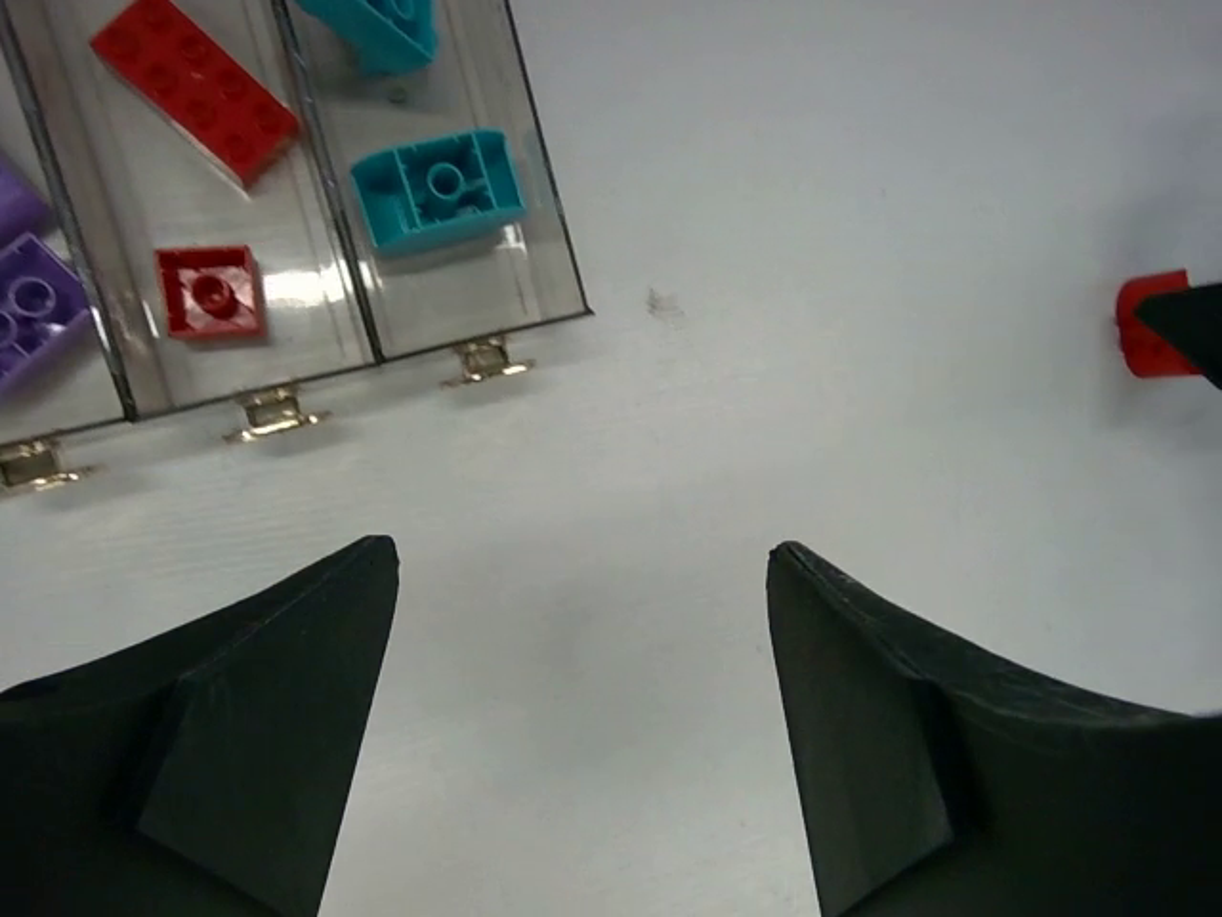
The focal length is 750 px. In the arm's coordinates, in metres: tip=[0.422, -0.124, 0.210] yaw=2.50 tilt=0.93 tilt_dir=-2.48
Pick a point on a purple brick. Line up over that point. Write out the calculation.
Purple brick: pixel (44, 304)
Spot straight below the gripper: (446, 507)
Gap right in the picture ≈ -0.143 m
Gap up in the picture ≈ 0.074 m
Picture right, in the arm's axes = (cos(yaw), sin(yaw)) = (cos(2.50), sin(2.50)) = (-0.801, 0.598)
Picture up, in the arm's axes = (-sin(yaw), cos(yaw)) = (-0.598, -0.801)
Move = gap right · picture right + gap up · picture up = -0.143 · (-0.801, 0.598) + 0.074 · (-0.598, -0.801) = (0.070, -0.145) m
Target = tip + move = (0.422, -0.124) + (0.070, -0.145) = (0.492, -0.269) m
Distance to move = √(0.070² + (-0.145)²) = 0.161 m
Lined up before moving (within 0.02 m)? 0.161 ≥ 0.02, so no
